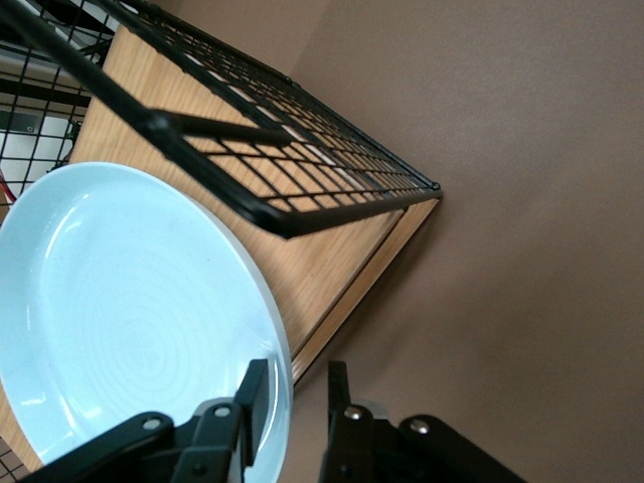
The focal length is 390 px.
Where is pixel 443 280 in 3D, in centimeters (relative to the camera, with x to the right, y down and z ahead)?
(9.1, 2.9, 30.0)

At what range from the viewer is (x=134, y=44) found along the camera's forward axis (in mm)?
173

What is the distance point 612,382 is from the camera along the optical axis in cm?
26.7

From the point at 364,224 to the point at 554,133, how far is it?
7.38 inches

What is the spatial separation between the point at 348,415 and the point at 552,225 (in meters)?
0.221

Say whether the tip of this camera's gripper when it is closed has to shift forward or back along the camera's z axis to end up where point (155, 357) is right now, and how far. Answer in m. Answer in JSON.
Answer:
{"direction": "forward", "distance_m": 0.034}

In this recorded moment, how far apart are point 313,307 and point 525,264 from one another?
187 mm

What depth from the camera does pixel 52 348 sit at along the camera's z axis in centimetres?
22.5

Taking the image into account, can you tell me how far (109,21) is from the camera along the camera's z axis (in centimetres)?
37.8

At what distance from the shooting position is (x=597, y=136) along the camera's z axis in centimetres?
24.9

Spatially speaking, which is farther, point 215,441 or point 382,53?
point 382,53

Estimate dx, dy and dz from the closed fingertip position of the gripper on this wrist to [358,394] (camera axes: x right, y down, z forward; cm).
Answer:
(4.1, 7.4, 17.9)

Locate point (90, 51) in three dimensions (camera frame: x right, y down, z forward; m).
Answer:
(-0.225, -0.184, 0.371)

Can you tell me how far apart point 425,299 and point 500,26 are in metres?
0.200

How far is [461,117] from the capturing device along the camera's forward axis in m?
0.278

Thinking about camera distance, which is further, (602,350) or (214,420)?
(602,350)

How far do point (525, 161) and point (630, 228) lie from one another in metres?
0.078

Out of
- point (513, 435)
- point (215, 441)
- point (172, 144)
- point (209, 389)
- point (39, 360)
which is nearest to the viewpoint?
point (172, 144)

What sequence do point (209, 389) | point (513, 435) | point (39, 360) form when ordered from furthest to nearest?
point (513, 435) > point (39, 360) > point (209, 389)

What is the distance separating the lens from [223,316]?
0.572 feet

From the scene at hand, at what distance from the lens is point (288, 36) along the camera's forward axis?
315 millimetres

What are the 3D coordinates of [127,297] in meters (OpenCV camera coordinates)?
(-0.100, 0.028, 0.196)

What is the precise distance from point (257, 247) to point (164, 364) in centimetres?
8.4

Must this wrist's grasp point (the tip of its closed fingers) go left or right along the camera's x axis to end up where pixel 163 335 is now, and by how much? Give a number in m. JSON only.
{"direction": "left", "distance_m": 0.069}

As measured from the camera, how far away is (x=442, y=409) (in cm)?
31.6

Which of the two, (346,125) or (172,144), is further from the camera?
(346,125)

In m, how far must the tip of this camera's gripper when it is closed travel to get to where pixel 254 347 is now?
0.025
